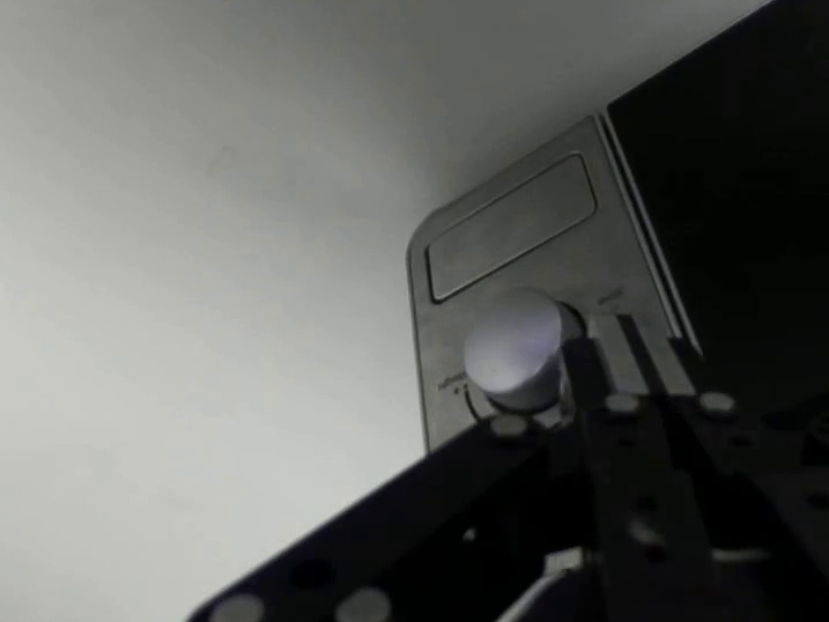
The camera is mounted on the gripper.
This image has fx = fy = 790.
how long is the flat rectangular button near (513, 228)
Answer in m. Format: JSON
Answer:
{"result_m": 0.058}
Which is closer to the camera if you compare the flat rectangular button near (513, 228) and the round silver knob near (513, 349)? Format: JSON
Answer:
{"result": "round silver knob"}
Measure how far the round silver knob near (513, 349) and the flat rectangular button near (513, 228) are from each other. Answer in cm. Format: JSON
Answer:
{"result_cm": 4.9}
